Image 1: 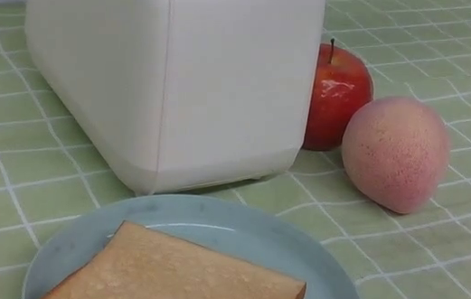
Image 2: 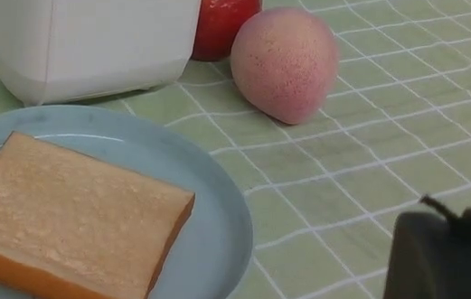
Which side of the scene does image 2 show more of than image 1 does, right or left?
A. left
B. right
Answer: B. right
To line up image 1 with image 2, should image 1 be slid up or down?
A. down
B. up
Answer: B. up
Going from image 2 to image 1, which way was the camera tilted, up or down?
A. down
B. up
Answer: B. up
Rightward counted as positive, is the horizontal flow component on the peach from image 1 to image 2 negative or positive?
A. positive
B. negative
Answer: B. negative
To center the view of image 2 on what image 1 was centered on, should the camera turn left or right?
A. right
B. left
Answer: B. left
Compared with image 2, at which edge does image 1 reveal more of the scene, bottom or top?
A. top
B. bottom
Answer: A. top
